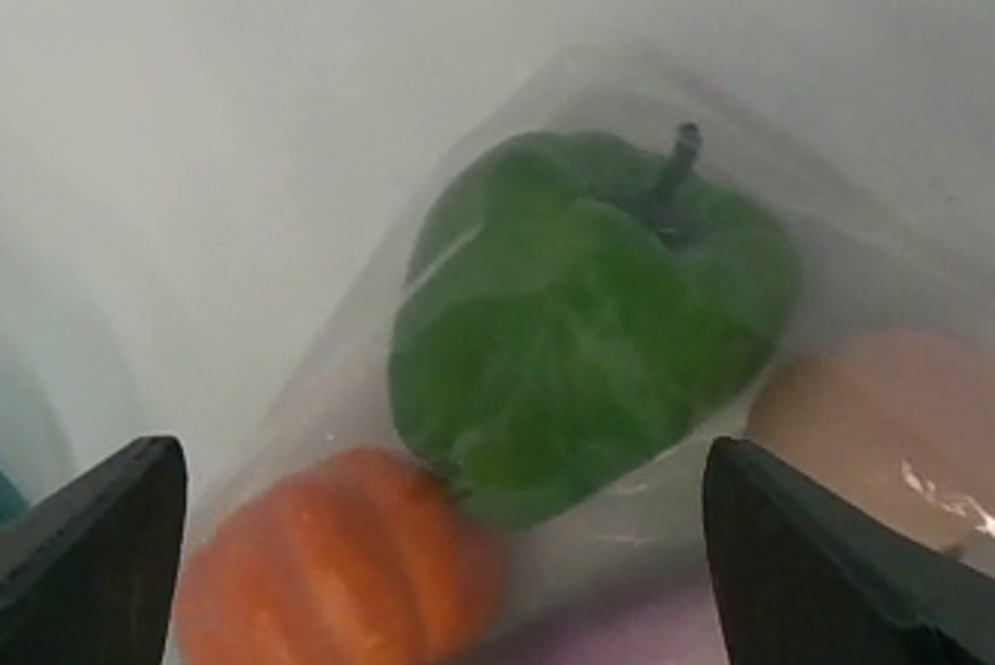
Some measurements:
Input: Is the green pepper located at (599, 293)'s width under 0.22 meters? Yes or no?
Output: Yes.
